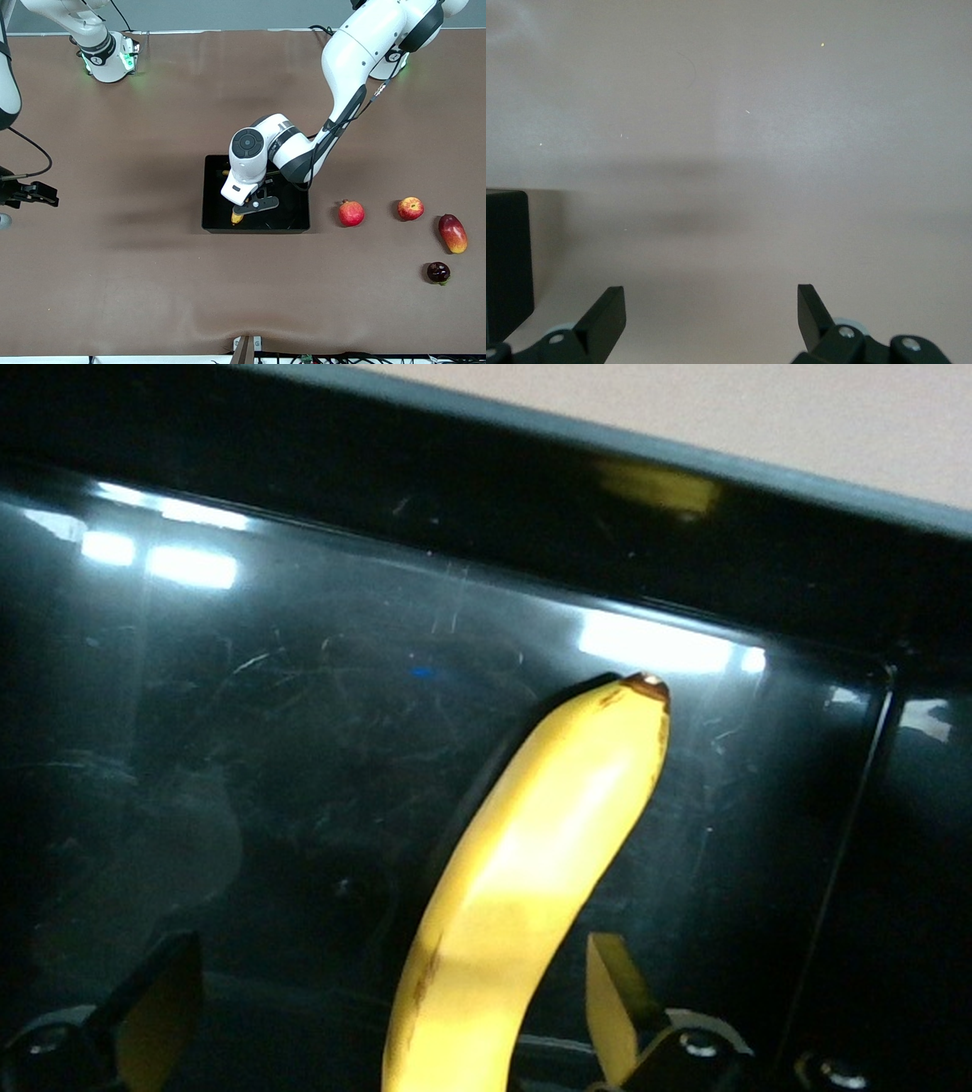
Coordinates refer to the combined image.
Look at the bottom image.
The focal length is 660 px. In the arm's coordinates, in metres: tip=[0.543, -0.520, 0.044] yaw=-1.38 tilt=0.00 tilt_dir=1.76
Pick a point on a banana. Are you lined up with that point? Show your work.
Banana: pixel (532, 884)
Going straight down, the gripper lands at: (403, 903)
Offset right in the picture: about 0.035 m
Offset up in the picture: about 0.020 m
Picture right, in the arm's axes = (cos(yaw), sin(yaw)) = (cos(-1.38), sin(-1.38)) = (0.190, -0.982)
Picture up, in the arm's axes = (-sin(yaw), cos(yaw)) = (0.982, 0.190)
Move = offset right * picture right + offset up * picture up = 0.035 * (0.190, -0.982) + 0.020 * (0.982, 0.190) = (0.026, -0.031) m
Target = tip + move = (0.543, -0.520) + (0.026, -0.031) = (0.569, -0.551) m
Distance to move = sqrt(0.026^2 + (-0.031)^2) = 0.040 m
Lined up (within 0.02 m)? 0.040 >= 0.02, so no
